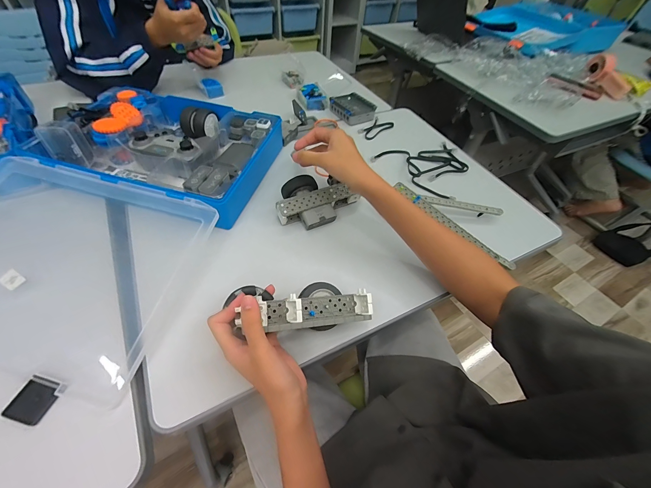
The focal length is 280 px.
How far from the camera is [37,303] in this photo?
0.350 m

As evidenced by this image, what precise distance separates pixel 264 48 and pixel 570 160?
1.456 m

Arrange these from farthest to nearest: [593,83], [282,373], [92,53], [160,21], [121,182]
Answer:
[593,83], [92,53], [160,21], [121,182], [282,373]

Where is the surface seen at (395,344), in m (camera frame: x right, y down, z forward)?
(0.131, 0.186, 0.522)

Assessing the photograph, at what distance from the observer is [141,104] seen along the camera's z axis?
0.564m

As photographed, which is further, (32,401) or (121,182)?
(121,182)

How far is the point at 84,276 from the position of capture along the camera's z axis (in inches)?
15.04

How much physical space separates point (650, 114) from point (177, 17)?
4.416 ft

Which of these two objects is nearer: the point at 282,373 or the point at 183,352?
the point at 282,373

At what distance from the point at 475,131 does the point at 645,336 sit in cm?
98.7

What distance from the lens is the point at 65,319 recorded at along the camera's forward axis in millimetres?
345

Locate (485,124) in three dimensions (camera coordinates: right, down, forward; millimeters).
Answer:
(512, -383, 900)

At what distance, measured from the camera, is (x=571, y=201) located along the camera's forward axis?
138.2 centimetres

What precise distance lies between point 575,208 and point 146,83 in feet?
5.919

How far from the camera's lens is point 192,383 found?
0.340 metres

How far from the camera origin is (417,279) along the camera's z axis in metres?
0.433

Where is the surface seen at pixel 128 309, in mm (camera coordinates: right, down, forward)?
(-258, 85, 368)

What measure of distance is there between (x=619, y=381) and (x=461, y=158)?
0.511 m

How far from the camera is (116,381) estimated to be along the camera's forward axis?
1.017 ft

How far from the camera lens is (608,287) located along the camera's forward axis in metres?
1.147

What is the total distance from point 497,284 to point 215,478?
0.769 metres

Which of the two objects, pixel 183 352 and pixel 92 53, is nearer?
pixel 183 352

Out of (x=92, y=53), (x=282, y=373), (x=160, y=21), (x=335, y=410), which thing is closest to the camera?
(x=282, y=373)
